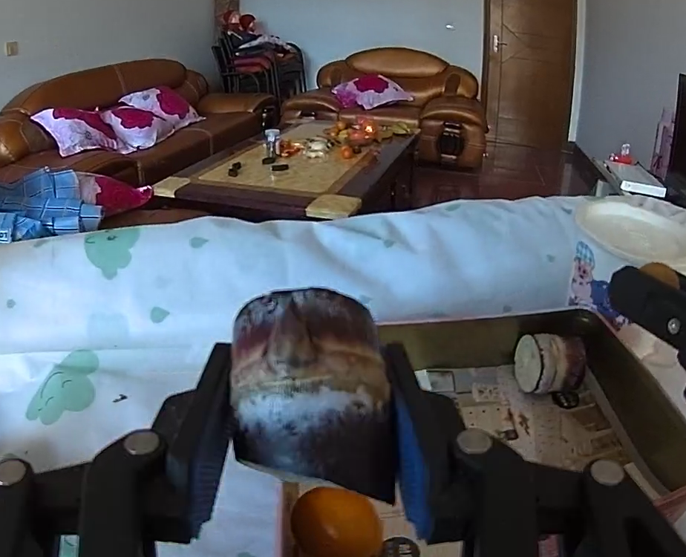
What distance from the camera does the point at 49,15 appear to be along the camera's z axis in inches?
82.94

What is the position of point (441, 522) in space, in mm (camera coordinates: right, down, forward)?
(17, 42, 68)

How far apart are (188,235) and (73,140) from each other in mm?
2097

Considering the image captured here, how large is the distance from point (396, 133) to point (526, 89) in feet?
7.514

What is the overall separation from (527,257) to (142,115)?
102.52 inches

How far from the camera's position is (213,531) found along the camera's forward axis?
0.184 m

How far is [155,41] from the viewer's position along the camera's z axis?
3.149 metres

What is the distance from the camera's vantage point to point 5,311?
26.6 centimetres

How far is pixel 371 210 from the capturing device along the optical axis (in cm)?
162.9

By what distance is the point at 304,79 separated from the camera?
4060 mm

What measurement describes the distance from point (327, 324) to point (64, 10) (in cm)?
331.4

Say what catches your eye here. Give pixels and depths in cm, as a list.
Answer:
- orange (336,526): 16.0 cm
- pink-sided tin box (652,406): 20.2 cm

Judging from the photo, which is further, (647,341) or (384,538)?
(647,341)

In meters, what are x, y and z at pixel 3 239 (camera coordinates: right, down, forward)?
(-0.774, -0.074, 0.826)

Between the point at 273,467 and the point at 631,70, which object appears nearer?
the point at 273,467

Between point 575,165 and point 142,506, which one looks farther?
point 575,165

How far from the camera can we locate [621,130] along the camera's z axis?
2.726 meters

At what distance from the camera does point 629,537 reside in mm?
57
